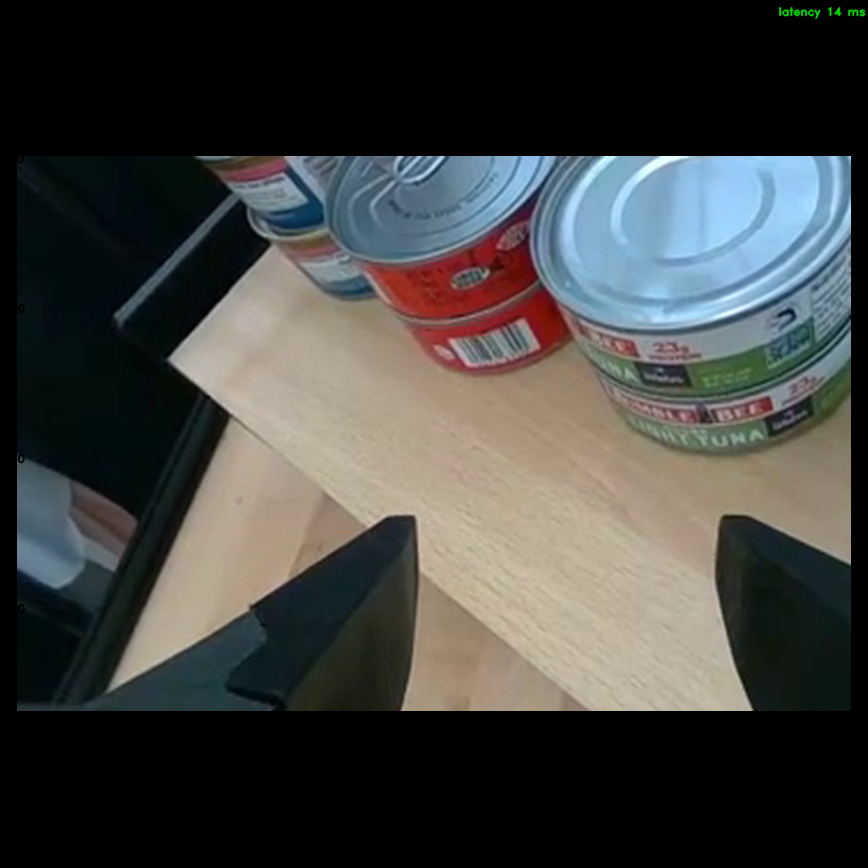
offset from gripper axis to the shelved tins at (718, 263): 4.4 cm right, then 3.2 cm up
